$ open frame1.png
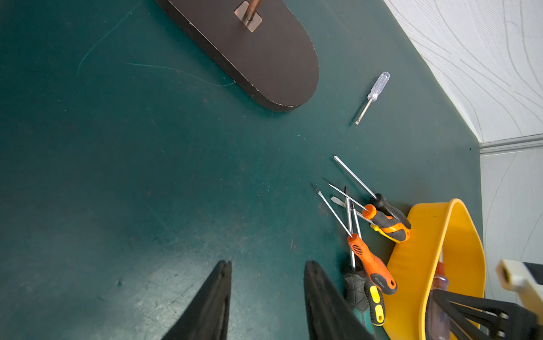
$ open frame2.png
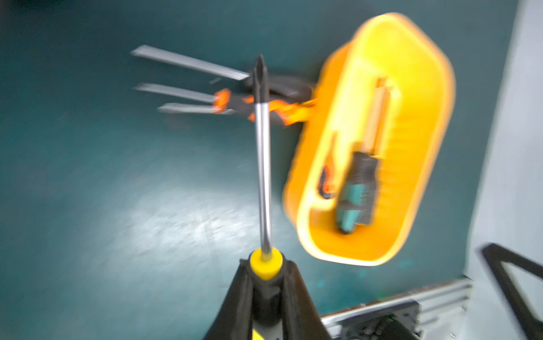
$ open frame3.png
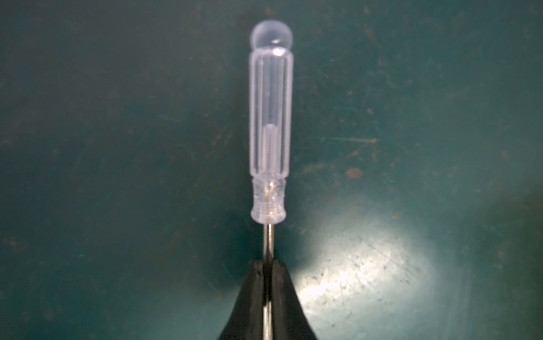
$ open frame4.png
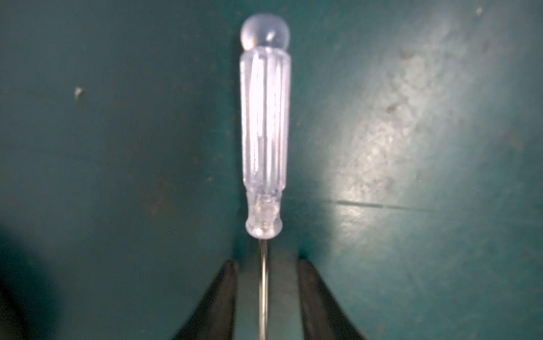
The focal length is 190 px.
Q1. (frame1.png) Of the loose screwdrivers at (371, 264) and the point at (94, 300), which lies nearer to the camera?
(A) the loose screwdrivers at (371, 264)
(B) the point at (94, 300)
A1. (B)

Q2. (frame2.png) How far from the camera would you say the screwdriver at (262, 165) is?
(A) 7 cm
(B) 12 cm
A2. (A)

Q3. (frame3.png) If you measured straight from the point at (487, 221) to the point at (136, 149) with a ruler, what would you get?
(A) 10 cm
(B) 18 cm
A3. (B)

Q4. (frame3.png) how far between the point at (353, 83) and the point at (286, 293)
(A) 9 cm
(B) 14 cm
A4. (A)

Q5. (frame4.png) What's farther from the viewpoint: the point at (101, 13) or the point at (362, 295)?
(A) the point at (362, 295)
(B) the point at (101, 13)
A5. (A)

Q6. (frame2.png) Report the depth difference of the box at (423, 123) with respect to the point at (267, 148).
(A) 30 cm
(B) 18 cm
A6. (B)

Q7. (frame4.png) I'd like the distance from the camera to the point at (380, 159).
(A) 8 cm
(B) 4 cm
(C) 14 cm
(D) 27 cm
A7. (A)

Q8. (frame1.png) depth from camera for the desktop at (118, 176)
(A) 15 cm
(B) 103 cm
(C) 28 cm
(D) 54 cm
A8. (A)

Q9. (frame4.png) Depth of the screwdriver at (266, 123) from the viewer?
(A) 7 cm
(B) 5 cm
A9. (A)

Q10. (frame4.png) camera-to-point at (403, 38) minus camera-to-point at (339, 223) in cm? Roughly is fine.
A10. -2 cm

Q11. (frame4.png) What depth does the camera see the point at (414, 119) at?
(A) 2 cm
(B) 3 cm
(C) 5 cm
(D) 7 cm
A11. (D)

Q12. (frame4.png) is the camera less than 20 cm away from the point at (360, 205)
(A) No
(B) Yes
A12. (B)

